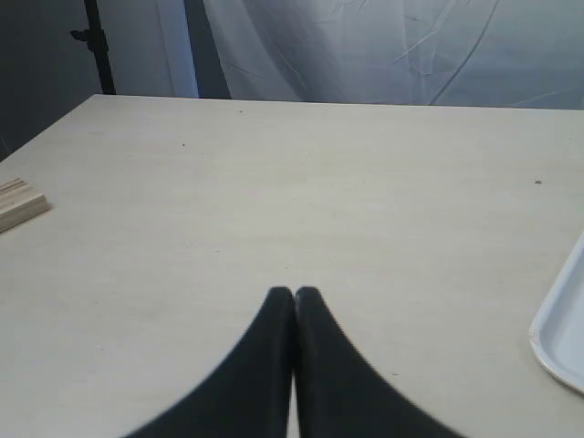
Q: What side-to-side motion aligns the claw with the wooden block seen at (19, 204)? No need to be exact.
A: left by 256 millimeters
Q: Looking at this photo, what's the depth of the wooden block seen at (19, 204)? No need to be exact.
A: 426 millimeters
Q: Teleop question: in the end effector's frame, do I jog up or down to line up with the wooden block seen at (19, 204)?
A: down
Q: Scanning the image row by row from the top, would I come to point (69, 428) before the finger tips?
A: no
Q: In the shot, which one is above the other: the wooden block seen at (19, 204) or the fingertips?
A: the wooden block seen at (19, 204)
